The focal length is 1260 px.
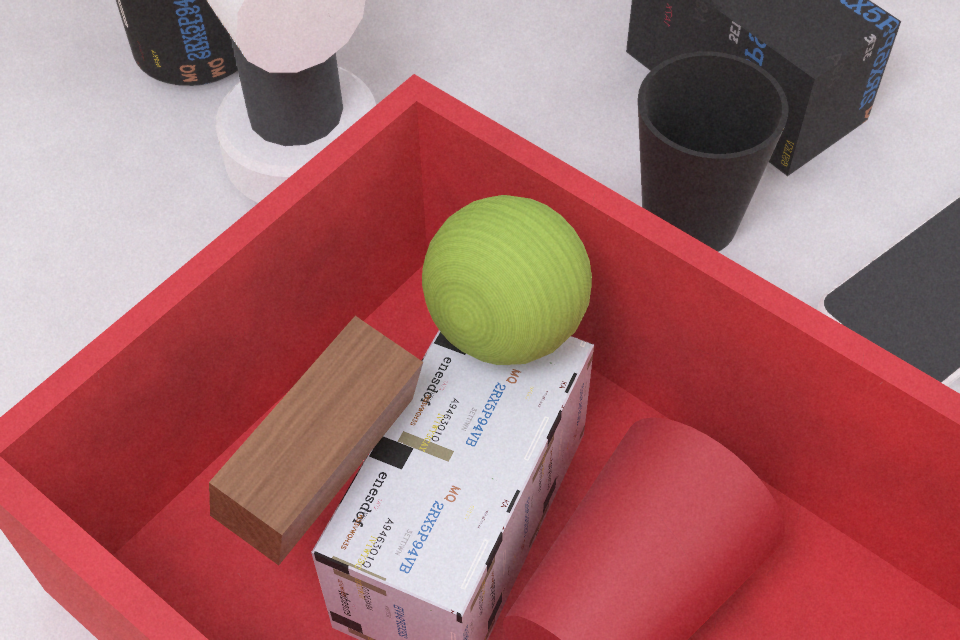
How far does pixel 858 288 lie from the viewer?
0.646 metres

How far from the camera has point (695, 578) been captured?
49.2 cm

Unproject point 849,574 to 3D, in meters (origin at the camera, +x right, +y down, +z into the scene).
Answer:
(0.164, 0.113, 0.561)

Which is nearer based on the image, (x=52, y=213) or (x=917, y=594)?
(x=917, y=594)

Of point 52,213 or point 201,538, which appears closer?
point 201,538

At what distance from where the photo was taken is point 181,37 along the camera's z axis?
0.709 metres

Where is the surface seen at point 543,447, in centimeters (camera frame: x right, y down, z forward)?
(2.6, 5.2, 51.1)

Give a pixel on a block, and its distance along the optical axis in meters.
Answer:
(314, 440), 0.471 meters

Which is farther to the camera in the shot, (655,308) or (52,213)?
(52,213)

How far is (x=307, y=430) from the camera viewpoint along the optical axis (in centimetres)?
47.3

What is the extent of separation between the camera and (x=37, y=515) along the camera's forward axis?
45.2 centimetres

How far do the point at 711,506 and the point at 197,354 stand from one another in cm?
22.3

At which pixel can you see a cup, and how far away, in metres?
(712, 122), 0.660 metres

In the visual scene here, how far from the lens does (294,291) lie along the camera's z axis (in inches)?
22.59

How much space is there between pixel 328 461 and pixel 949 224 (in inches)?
14.97

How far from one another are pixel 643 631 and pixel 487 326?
0.131 m

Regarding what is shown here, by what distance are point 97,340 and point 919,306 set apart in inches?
15.73

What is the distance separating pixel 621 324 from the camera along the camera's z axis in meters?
0.580

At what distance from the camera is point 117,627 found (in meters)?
0.466
